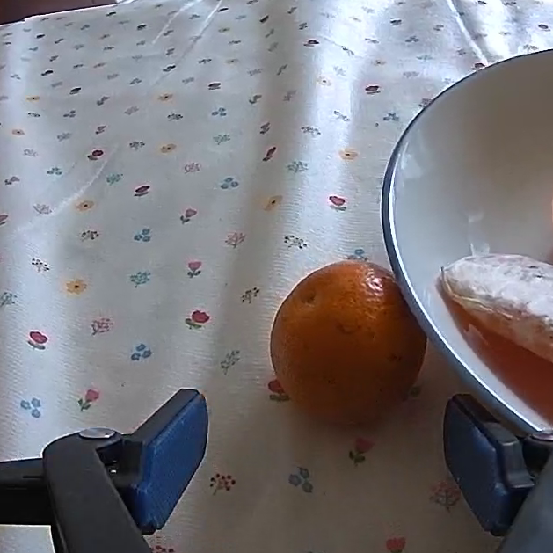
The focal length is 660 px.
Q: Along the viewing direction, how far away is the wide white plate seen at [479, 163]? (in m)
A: 0.219 meters
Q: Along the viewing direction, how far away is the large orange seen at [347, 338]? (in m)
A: 0.158 meters
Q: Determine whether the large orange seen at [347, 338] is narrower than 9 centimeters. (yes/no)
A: yes
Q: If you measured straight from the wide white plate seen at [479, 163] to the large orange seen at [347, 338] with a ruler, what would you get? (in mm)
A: 93 millimeters
